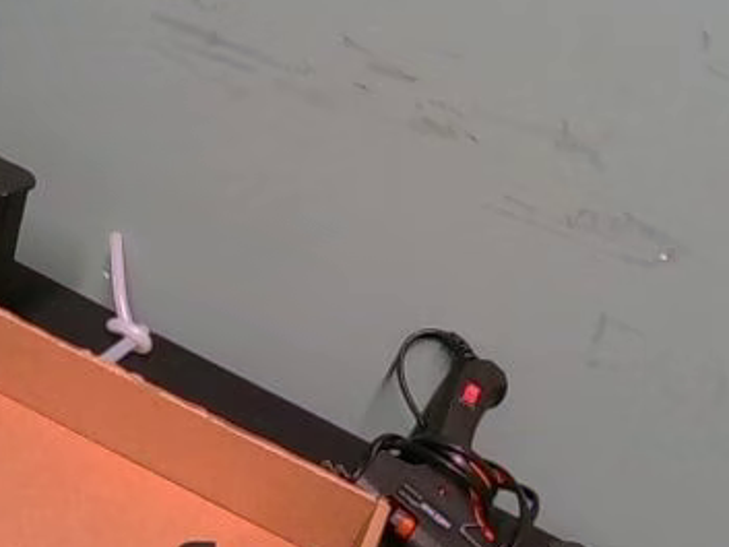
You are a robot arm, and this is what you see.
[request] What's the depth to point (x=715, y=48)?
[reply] 34.1 cm
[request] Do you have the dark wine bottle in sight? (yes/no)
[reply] no
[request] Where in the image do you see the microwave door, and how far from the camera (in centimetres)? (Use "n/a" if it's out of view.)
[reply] n/a
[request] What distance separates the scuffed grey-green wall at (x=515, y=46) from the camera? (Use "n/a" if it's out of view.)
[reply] 36.4 cm
